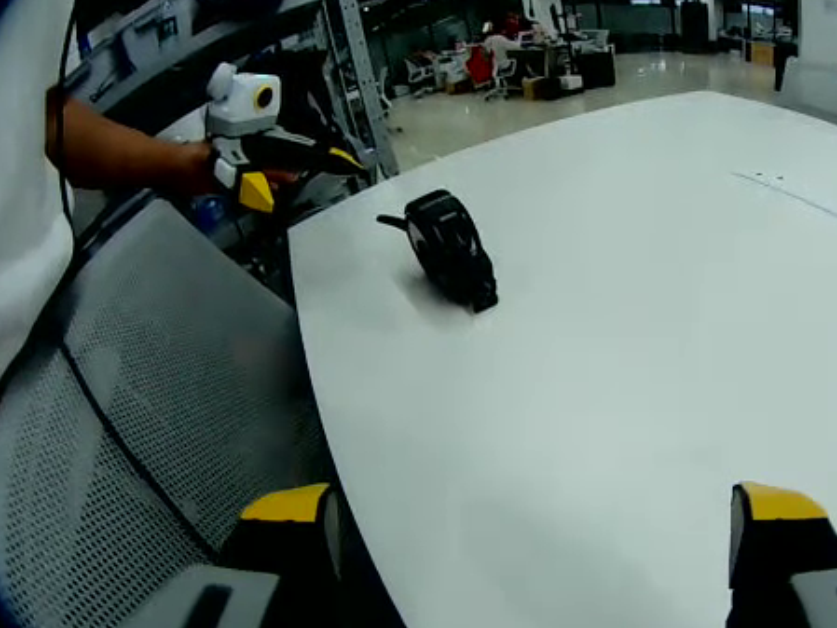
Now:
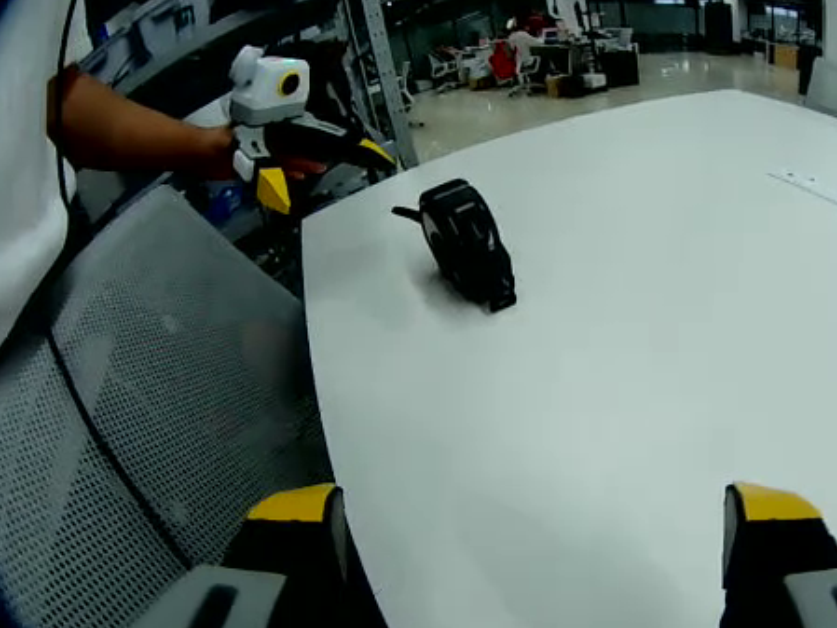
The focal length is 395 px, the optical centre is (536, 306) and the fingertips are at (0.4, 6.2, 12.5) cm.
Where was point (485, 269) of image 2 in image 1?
[469, 275]
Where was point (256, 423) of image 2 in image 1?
[258, 425]
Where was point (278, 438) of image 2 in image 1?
[280, 439]
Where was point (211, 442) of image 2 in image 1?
[217, 443]
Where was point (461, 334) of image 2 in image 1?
[448, 337]
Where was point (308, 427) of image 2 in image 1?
[306, 428]
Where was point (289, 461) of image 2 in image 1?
[291, 460]
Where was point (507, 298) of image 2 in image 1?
[490, 299]
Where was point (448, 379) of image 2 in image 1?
[438, 377]
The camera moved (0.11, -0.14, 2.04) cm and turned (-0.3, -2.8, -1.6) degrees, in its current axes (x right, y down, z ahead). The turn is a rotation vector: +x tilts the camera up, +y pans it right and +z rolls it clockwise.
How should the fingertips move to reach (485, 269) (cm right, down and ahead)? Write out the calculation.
Same point in image 1: (469, 275)
Lens distortion: small
With the camera's turn undone = (469, 275) rotated by (0.3, 2.8, 1.6) degrees = (490, 272)
Shift in x = 490 - 485 = 5 px, too small to triangulate
Depth by eye ~ 29.6 cm
Right of the camera = (x - centre x) * depth / focal length = (485 - 536) * 29.6 / 395 = -3.8 cm
Down from the camera = (y - centre y) * depth / focal length = (269 - 306) * 29.6 / 395 = -2.8 cm
From the fingertips = (right, down, depth) - fingertips = (-3.8, -2.8, 29.6) - (0.4, 6.2, 12.5) = (-4.2, -9.0, 17.1) cm
Between the fingers? no
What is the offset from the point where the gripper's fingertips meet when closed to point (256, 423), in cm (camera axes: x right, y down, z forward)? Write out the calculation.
Same point in image 1: (258, 425)
Lens distortion: large, but it mostly cancels out here
With the camera's turn undone = (258, 425) rotated by (0.3, 2.8, 1.6) degrees = (283, 412)
Shift in x = 283 - 256 = 27 px
Pixels from centre = 283 - 536 = -253 px
Depth = (focal length * move right - pixels from centre * move ahead) / shift = (395 * 0.11 - (-253) * 2.04) / 27 = (43.45 - (-516.12)) / 27 = 559.57 / 27 = 20.7 cm
Right of the camera ~ -18.7 cm
Down from the camera ~ 7.9 cm
From the fingertips = (right, down, depth) - fingertips = (-18.7, 7.9, 20.7) - (0.4, 6.2, 12.5) = (-19.1, 1.7, 8.2) cm
Between the fingers? no
